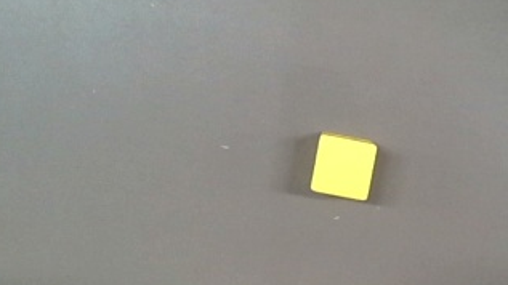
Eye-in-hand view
Operator: Depth of the yellow block seen at (x=345, y=162) from the viewer?
(A) 1.255 meters
(B) 0.814 meters
(C) 1.933 meters
(D) 0.529 meters
Robot: (D)
Operator: I'm about to grab the yellow block seen at (x=345, y=162). How wide is it?
(A) 0.049 meters
(B) 0.076 meters
Robot: (A)
